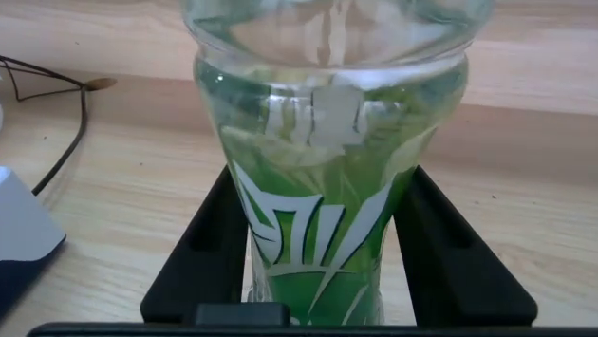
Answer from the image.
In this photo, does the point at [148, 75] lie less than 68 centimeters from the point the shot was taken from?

yes

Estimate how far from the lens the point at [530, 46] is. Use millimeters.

338 millimeters

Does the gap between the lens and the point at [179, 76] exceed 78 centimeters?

no

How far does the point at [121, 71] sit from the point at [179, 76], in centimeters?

11.4 centimeters

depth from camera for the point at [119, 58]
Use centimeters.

50.3 centimeters

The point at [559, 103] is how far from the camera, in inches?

14.3 inches

